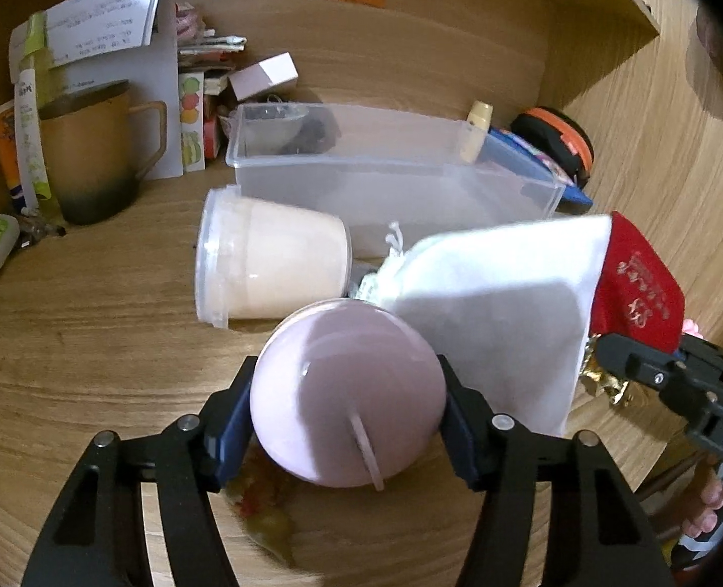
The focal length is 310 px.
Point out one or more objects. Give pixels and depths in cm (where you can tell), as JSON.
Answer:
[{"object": "clear plastic bin", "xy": [398, 179]}, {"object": "wooden desk", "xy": [70, 335]}, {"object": "white cloth bag", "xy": [498, 310], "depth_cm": 10.6}, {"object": "cream lidded cup", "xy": [267, 260], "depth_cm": 12.0}, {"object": "brown mug", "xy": [90, 154]}, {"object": "small charm", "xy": [267, 516], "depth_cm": 7.9}]

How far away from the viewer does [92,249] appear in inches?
6.60

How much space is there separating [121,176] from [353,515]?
11.19 inches

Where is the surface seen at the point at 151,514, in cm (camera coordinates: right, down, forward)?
(-7.9, 8.7, 7.6)

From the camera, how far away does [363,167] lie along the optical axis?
6.52 inches

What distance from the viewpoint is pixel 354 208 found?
187 mm

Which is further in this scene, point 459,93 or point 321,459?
point 459,93

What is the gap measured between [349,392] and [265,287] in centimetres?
6.3

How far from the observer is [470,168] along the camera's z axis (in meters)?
0.182

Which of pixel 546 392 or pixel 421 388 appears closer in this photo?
pixel 421 388

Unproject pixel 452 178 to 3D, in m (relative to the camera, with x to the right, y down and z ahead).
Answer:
(0.060, -0.074, 0.186)

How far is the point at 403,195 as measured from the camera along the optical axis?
0.187 metres

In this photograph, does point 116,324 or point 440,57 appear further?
point 440,57

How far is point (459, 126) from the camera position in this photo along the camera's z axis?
0.310 meters

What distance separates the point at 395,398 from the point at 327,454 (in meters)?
0.026

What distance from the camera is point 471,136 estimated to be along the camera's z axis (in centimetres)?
30.8

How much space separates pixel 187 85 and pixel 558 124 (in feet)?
1.554

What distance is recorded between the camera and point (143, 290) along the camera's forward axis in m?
0.154
